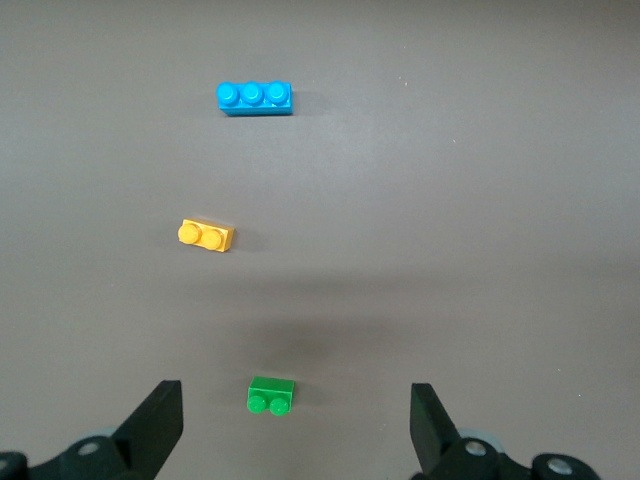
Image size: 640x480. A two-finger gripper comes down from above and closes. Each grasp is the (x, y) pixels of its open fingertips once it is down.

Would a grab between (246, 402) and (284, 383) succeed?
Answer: No

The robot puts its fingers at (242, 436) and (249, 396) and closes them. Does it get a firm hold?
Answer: No

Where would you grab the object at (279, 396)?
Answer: [[247, 374], [293, 411]]

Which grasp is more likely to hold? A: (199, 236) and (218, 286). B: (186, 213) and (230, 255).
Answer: B

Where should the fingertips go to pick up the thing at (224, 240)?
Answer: [[205, 251], [212, 217]]

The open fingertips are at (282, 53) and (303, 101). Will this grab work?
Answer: No

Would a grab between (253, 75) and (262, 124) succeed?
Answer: Yes

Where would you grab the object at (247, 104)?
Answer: [[256, 79], [257, 118]]

